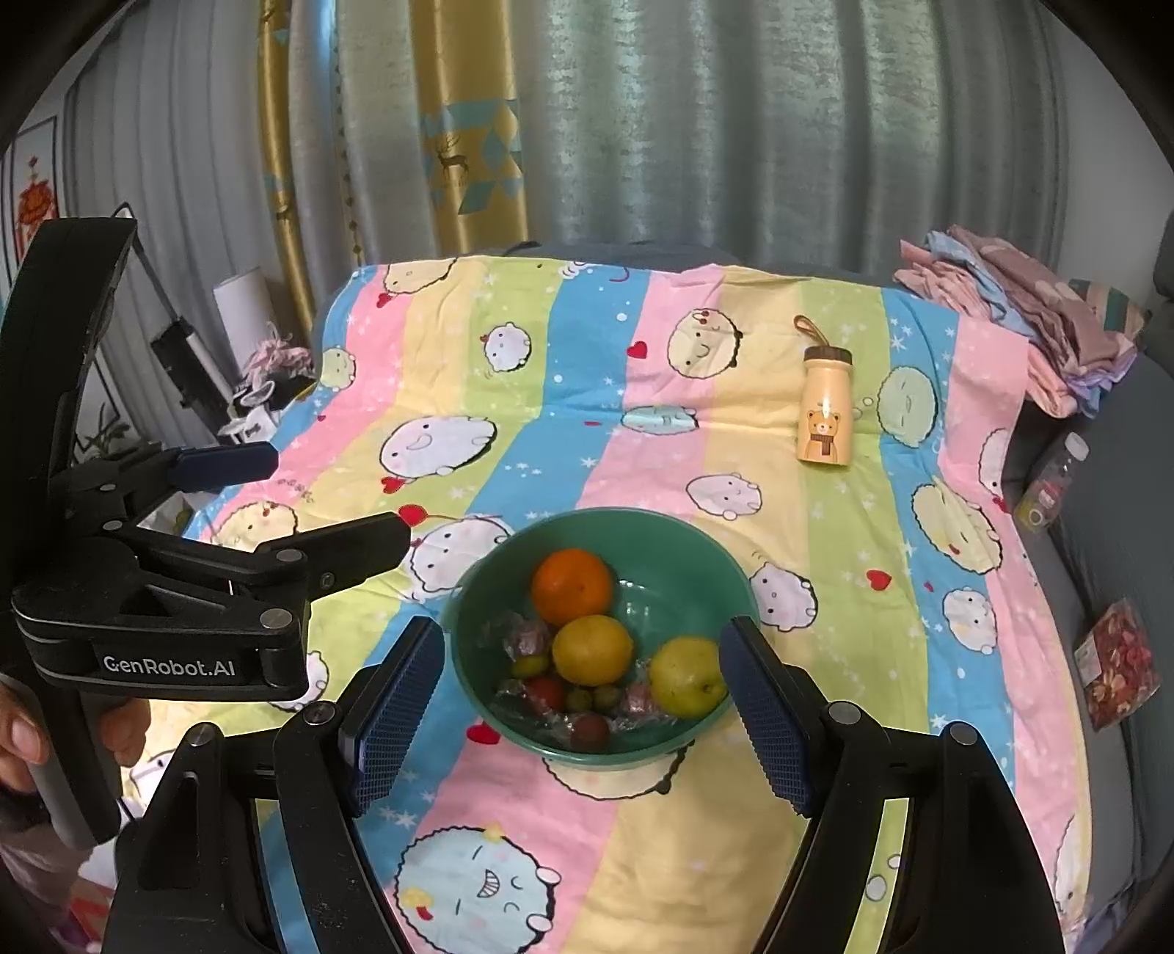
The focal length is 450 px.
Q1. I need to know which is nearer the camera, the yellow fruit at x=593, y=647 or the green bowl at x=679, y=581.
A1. Comparing the yellow fruit at x=593, y=647 and the green bowl at x=679, y=581, the smaller distance from the camera belongs to the yellow fruit.

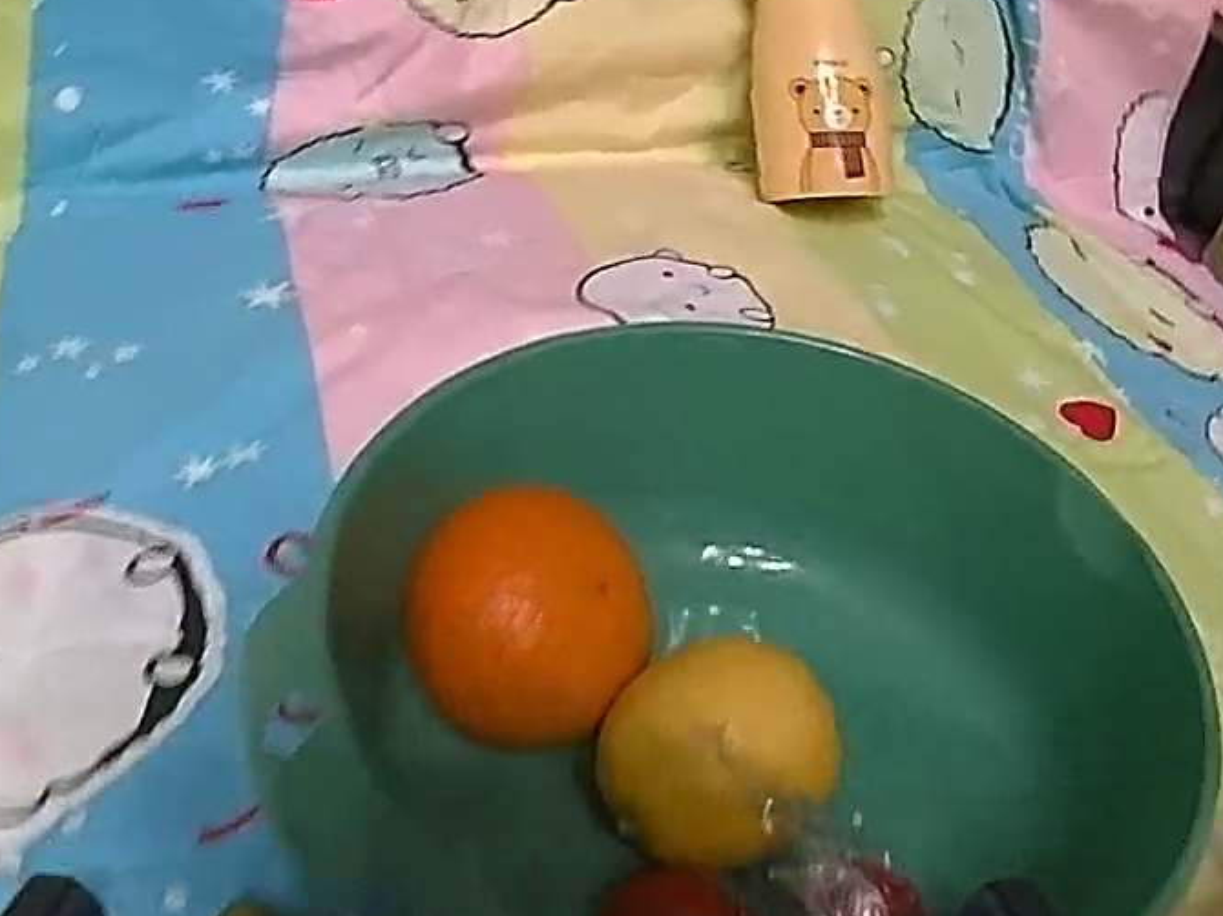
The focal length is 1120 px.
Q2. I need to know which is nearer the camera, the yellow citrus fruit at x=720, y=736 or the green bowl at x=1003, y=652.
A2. Comparing the yellow citrus fruit at x=720, y=736 and the green bowl at x=1003, y=652, the smaller distance from the camera belongs to the yellow citrus fruit.

